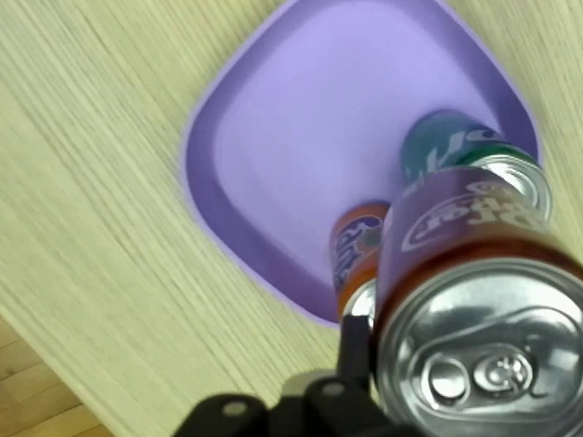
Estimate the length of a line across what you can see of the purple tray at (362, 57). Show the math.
Real size ≈ 18.6 cm
Edges: (216, 238), (471, 32)
Size in pixels = sqrt((471 - 216)^2 + (238 - 32)^2) = 328 px
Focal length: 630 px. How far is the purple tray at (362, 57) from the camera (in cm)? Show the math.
Depth = focal length * real size / size in pixels = 630 * 18.6 / 328 = 35.7 cm
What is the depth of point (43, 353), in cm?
41.7
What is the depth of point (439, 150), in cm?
31.5
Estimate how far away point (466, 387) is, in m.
0.139
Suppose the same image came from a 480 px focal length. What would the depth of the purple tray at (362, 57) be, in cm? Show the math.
Depth = focal length * real size / size in pixels = 480 * 18.6 / 328 = 27.2 cm
